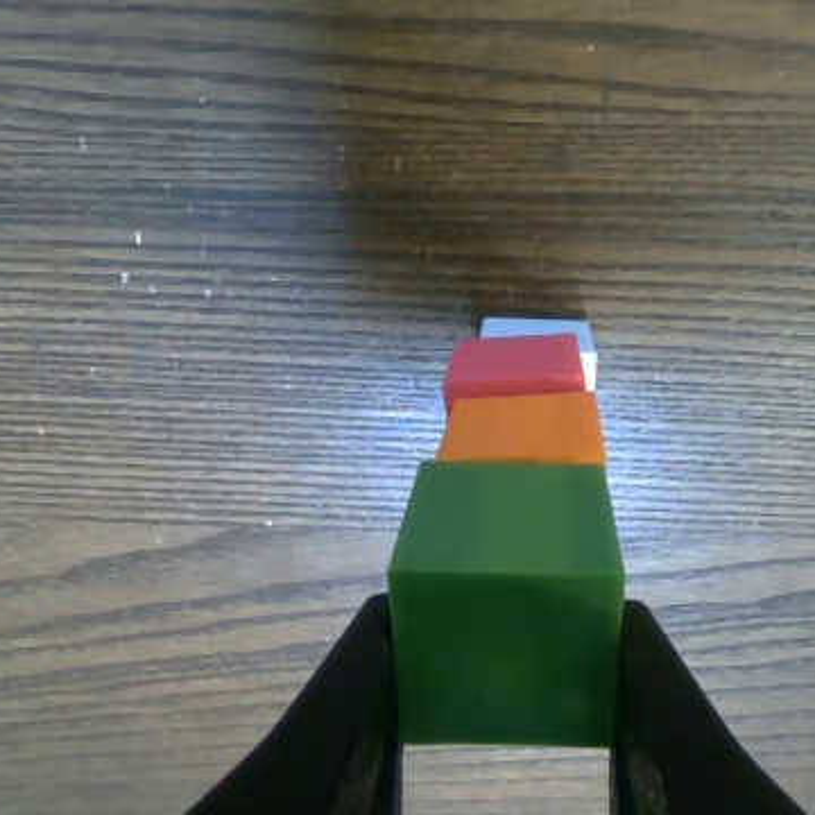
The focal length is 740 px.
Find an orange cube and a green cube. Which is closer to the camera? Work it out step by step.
Orange cube: at (503, 429), depth ≈ 11.9 cm
Green cube: at (503, 576), depth ≈ 8.1 cm
Compare the depths: 8.1 < 11.9
Closer: green cube
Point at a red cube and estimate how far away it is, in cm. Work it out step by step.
Position in the image: (503, 365)
Endpoints: (446, 377), (578, 355)
Apparent size = √((578 − 446)² + (377 − 355)²) = 134 px
Physical size ≈ 2.5 cm
Depth = focal length × physical size / apparent size = 740 × 2.5 / 134 = 13.8 cm
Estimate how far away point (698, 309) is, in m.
0.18
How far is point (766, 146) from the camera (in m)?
0.17
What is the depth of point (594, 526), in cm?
8.9
